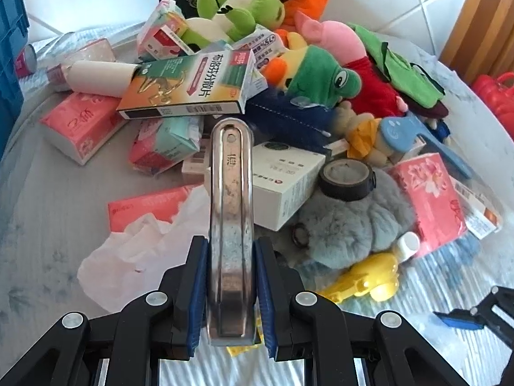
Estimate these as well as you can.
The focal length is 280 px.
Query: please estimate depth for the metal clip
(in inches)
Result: Its depth is about 4.1 inches.
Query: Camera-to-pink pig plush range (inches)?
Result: 14.1 inches from the camera.
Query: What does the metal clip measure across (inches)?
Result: Close to 0.7 inches.
